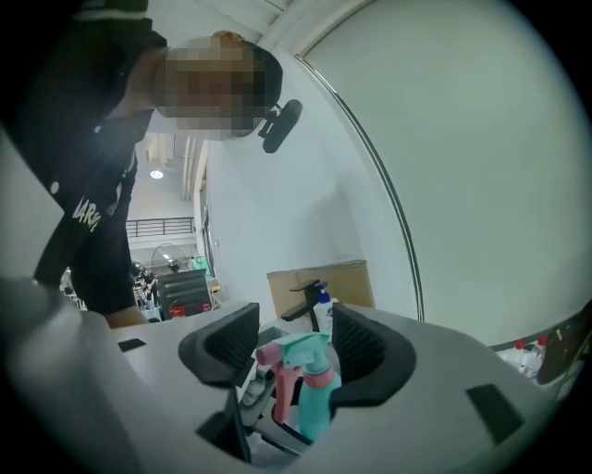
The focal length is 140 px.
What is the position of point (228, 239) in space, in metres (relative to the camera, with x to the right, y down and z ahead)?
(-0.720, 0.064, 1.412)

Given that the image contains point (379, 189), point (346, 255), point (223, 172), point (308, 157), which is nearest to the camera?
point (379, 189)

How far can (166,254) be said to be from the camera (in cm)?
423.2

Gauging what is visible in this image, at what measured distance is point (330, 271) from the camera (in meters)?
0.467

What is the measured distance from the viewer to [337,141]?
41.7 centimetres

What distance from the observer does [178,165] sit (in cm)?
413.9

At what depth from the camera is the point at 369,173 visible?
358mm

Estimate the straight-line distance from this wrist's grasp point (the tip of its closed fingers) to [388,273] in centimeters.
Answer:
35.0

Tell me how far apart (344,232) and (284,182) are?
39.4 cm

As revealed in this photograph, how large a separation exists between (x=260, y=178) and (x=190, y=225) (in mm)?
6026

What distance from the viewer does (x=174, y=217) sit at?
15.345 feet

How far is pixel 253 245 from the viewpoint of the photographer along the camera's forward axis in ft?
3.120

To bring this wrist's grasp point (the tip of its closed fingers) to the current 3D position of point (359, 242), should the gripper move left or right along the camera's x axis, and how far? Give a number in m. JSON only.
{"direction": "right", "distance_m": 0.203}

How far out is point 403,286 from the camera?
0.301 metres

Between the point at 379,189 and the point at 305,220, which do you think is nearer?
the point at 379,189

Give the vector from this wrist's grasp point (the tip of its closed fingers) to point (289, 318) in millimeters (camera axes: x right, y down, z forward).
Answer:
(-9, 171, 229)

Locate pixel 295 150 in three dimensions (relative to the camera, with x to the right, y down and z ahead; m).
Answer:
(0.001, -0.386, 0.595)

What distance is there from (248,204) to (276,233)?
407 mm

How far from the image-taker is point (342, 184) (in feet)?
1.398

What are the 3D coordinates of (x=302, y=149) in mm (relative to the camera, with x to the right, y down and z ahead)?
(34, -369, 561)

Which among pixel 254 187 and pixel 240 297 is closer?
pixel 254 187

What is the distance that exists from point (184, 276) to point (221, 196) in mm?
988

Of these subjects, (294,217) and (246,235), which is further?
(246,235)

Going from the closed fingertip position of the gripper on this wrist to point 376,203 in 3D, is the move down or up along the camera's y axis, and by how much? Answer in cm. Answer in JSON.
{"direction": "up", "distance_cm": 13.6}

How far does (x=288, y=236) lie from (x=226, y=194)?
1111 millimetres

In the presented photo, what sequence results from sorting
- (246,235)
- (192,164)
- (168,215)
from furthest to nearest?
1. (168,215)
2. (192,164)
3. (246,235)

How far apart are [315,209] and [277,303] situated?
570 mm
